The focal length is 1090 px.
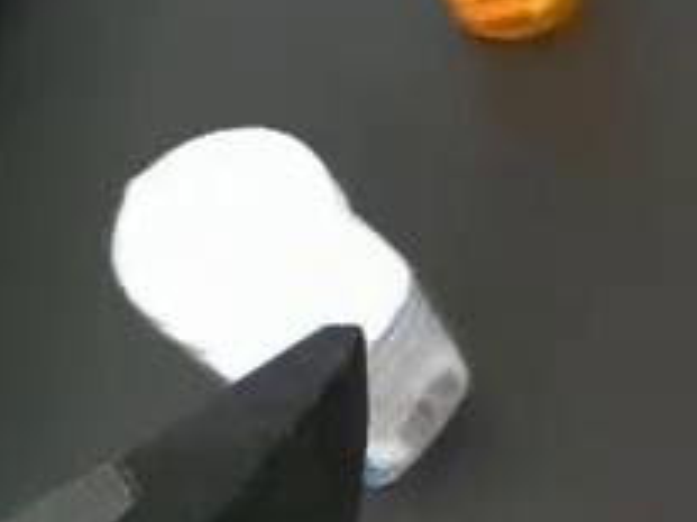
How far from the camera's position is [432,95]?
0.302m

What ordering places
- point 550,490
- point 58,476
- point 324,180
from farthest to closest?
1. point 58,476
2. point 550,490
3. point 324,180

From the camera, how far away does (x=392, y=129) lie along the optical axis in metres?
0.301

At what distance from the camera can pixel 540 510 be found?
241 millimetres

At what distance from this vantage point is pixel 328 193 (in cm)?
20.2

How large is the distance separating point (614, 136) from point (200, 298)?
0.433 ft

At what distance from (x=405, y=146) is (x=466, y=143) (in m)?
0.017

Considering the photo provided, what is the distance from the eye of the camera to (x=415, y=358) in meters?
0.225

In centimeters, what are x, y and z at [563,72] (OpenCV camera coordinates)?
(5.9, -5.2, 29.2)

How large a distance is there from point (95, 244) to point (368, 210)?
3.07 inches

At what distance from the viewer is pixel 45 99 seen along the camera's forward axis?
345 mm

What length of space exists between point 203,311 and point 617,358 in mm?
105

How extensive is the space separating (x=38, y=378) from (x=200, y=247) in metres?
0.119

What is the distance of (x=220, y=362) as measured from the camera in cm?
20.7

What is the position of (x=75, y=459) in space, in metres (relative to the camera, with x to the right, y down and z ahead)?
(-0.066, 0.049, 0.285)

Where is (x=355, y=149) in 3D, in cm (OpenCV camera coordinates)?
(0.3, -3.1, 30.1)

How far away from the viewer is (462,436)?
255 millimetres

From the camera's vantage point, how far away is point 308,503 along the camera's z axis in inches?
3.42

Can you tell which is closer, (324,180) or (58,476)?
(324,180)

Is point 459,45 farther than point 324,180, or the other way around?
point 459,45

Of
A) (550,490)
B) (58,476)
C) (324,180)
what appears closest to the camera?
(324,180)
